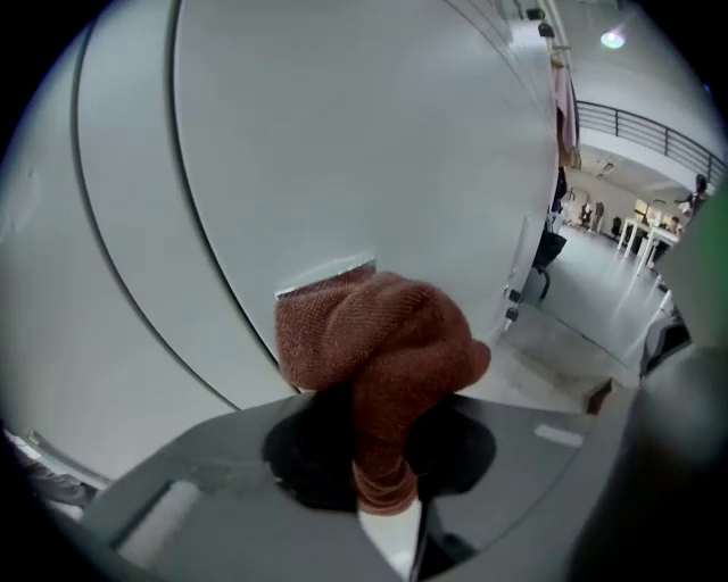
> camera to pixel [463, 183] distance pls
I need it in inches. Round it.
Looks like 3 in.
> Along the viewing direction, how far away is pixel [309, 344] in inches? Round it.
3 in from the camera.
> Could you estimate how far pixel [436, 176] is from the camera in inches? Round it.
Maybe 3 in.
> How far off is pixel [480, 204] from whoever took this picture in inches? Round it.
4 in, roughly.
> From this vantage point, how far off is pixel [304, 356] in inches? Round it.
3 in.
